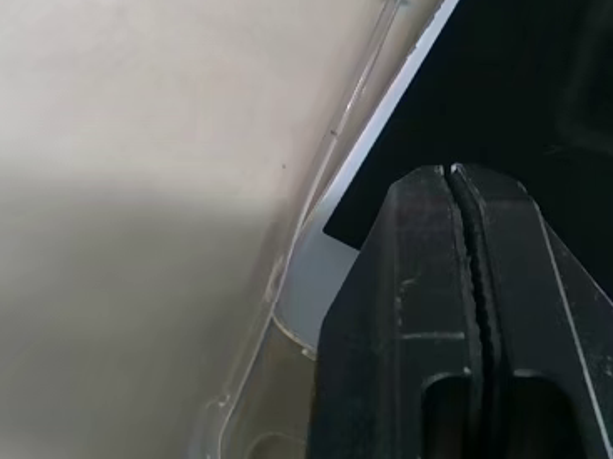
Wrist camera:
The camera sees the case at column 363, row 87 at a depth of 114 millimetres.
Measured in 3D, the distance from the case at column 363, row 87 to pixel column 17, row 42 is 64 millimetres.
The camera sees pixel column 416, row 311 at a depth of 64 millimetres.
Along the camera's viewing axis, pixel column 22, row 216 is 112 millimetres out.
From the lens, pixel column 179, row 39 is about 121 millimetres away.
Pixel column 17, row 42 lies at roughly 124 millimetres from the camera.
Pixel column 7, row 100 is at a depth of 120 millimetres.
